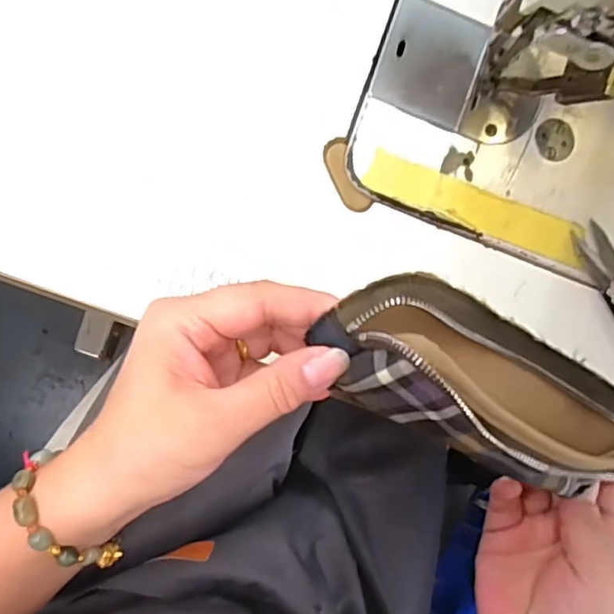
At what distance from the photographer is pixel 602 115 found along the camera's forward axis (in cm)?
38.8

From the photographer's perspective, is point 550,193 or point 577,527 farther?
point 550,193

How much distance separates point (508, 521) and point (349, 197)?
20.7 centimetres

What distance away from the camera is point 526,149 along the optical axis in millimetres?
377

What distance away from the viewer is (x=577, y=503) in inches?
12.22

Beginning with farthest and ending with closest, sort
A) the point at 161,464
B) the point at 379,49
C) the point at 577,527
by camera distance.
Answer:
1. the point at 379,49
2. the point at 577,527
3. the point at 161,464

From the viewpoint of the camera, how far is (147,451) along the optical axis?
20.8 cm

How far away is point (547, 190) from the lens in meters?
0.378

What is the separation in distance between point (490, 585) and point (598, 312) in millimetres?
174

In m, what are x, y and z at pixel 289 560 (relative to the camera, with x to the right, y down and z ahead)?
(-0.013, 0.182, 0.376)

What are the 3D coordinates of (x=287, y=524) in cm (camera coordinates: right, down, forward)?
(-1.5, 16.3, 39.4)

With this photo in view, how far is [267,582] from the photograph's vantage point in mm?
357

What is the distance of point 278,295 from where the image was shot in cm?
23.4

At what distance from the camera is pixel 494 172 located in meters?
0.371

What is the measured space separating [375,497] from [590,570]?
0.676ft

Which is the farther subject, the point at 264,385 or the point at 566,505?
the point at 566,505

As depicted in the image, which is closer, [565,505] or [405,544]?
[565,505]

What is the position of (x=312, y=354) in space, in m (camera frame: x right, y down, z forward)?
(0.000, 0.021, 0.228)

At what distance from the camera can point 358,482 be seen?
470 mm

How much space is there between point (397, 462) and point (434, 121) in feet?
0.893

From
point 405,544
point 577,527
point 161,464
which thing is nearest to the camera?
point 161,464

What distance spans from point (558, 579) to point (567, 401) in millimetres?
94
